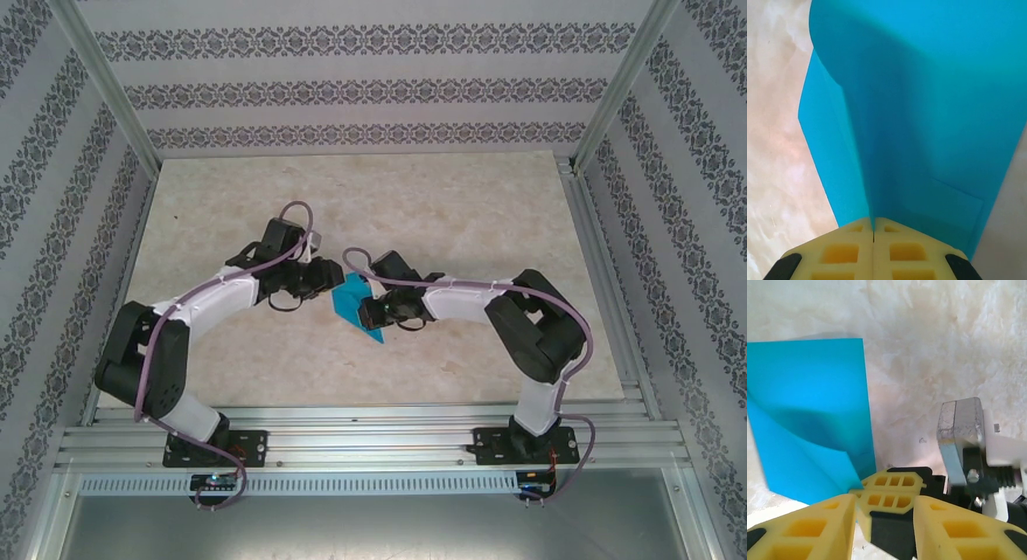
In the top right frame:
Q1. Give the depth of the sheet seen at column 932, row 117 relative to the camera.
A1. 3.5 in, roughly.

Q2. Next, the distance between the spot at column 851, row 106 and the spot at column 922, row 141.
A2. Roughly 1.4 in.

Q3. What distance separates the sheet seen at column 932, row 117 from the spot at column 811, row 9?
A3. About 3.1 in apart.

